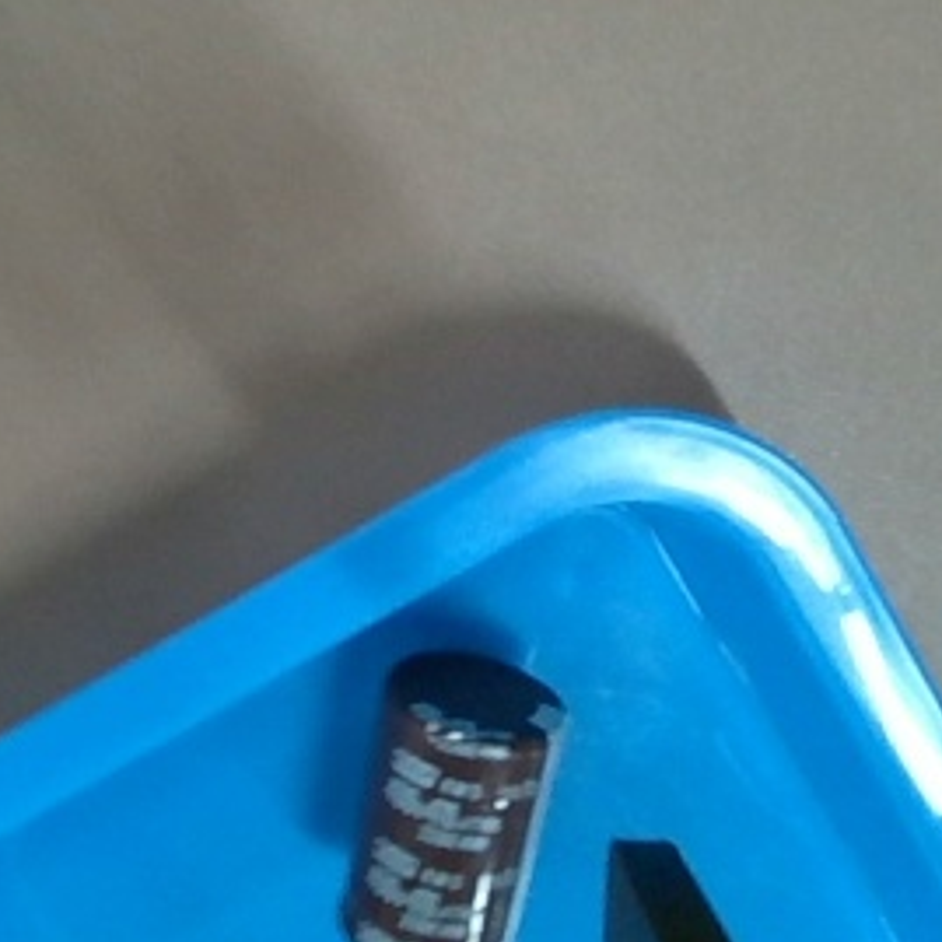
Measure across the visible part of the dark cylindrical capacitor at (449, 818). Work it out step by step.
Physical size ≈ 2.8 cm
Opposite edges: (368, 800), (539, 838)
Size in pixels = √((539 − 368)² + (838 − 800)²) = 175 px
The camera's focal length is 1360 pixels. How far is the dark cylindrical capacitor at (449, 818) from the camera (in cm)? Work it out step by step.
Depth = focal length × physical size / size in pixels = 1360 × 2.8 / 175 = 21.8 cm
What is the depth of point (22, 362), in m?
0.220
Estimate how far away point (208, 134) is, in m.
0.209
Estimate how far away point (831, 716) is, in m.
0.212
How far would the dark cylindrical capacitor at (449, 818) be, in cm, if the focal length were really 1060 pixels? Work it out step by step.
Depth = focal length × physical size / size in pixels = 1060 × 2.8 / 175 = 17.0 cm
